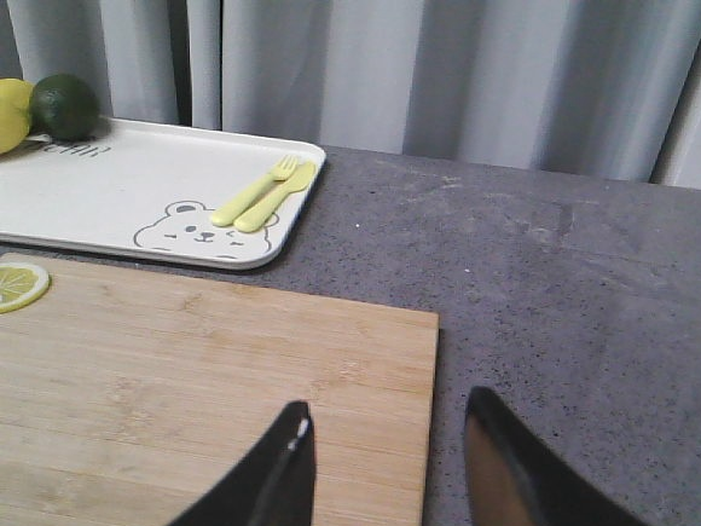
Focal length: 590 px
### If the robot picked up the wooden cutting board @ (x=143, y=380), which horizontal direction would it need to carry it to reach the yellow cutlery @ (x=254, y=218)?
Right.

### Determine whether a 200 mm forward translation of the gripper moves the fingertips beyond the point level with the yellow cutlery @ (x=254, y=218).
No.

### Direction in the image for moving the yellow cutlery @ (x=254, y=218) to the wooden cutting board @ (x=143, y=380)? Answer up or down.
Down.

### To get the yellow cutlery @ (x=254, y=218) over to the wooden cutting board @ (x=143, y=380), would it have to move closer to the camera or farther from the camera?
Closer.

